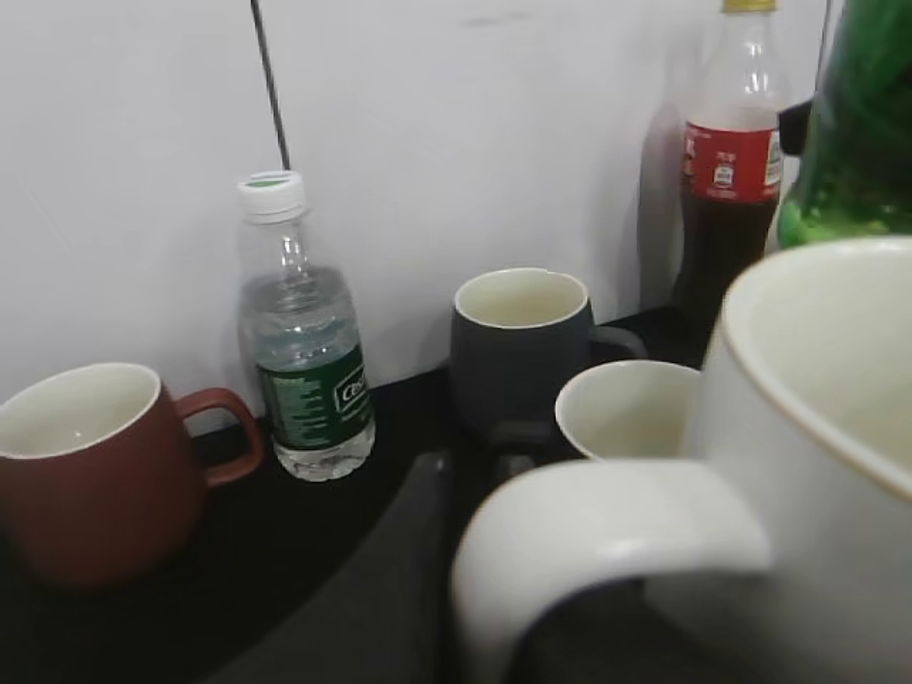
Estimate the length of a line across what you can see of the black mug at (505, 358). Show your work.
Physical span ~ 10.1 cm
Opposite edges: (453, 400), (587, 294)
Apparent span = sqrt((587 - 453)**2 + (400 - 294)**2) = 171 px
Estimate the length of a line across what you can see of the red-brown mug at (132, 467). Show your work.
Physical span ~ 10.4 cm
Opposite edges: (132, 364), (132, 577)
Apparent span = 577 - 364 = 213 px
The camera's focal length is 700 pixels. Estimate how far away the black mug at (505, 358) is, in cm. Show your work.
Depth = focal length * physical span / apparent span = 700 * 10.1 / 171 = 41.3 cm
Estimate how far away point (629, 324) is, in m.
0.531
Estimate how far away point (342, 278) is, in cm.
37.9
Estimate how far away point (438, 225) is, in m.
0.452
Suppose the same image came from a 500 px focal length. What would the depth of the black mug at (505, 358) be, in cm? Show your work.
Depth = focal length * physical span / apparent span = 500 * 10.1 / 171 = 29.5 cm
